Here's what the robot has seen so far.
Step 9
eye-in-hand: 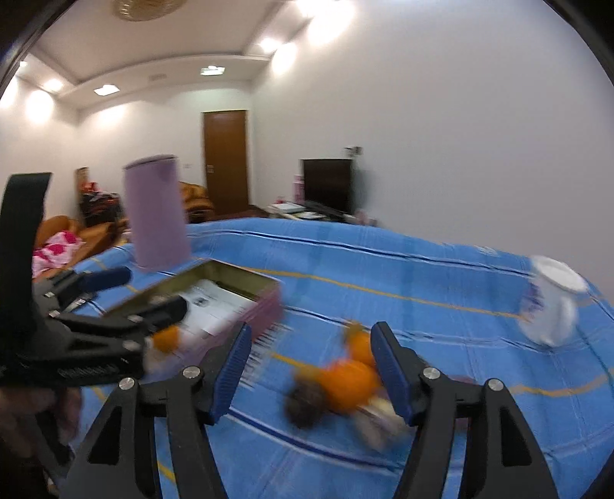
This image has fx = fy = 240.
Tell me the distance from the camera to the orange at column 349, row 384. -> 15.6 centimetres
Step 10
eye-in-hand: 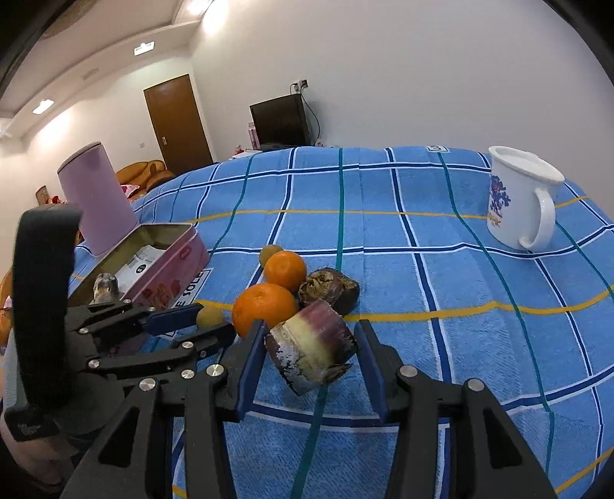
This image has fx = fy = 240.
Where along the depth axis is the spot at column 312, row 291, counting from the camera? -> 16.8 centimetres
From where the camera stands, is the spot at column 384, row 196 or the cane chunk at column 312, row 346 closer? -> The cane chunk at column 312, row 346
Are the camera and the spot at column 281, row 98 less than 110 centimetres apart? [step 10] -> No
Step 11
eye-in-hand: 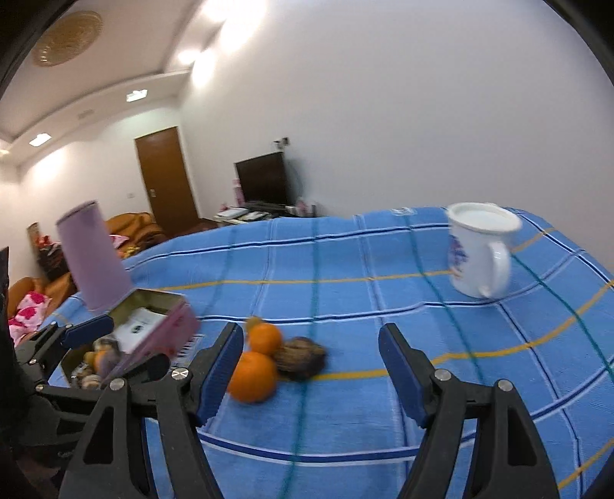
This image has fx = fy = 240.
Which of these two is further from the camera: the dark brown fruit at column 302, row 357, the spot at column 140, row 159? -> The spot at column 140, row 159
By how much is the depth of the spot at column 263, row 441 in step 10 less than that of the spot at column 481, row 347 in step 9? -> 9.9 centimetres
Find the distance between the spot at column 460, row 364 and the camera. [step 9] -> 19.1 centimetres
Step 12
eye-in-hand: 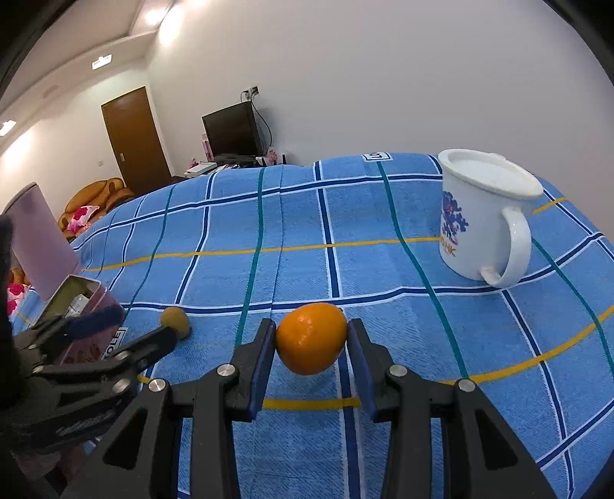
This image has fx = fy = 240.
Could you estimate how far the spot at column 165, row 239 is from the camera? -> 28.5 centimetres
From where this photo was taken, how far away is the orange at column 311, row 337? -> 10.4 centimetres
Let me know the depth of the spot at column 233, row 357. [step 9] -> 8.8 centimetres
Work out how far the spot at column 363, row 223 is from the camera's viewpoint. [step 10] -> 26.4 centimetres
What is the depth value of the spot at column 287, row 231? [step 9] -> 44.3 centimetres
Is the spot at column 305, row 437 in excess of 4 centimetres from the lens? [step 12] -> Yes
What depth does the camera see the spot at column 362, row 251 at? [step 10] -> 22.5 centimetres
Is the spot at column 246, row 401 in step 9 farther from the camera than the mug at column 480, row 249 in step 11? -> No
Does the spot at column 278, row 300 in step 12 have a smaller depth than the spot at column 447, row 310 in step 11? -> Yes
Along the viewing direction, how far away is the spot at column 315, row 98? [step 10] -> 141.8 centimetres
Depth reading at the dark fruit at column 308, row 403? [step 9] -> 14.5 centimetres
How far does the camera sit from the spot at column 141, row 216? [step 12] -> 30.8 centimetres
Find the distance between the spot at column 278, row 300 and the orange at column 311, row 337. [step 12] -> 9.2 centimetres
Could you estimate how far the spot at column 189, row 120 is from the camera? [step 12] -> 219.9 centimetres
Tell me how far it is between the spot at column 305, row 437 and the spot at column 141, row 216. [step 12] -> 38.2 centimetres
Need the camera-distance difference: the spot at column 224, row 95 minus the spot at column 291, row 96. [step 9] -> 96.5 centimetres
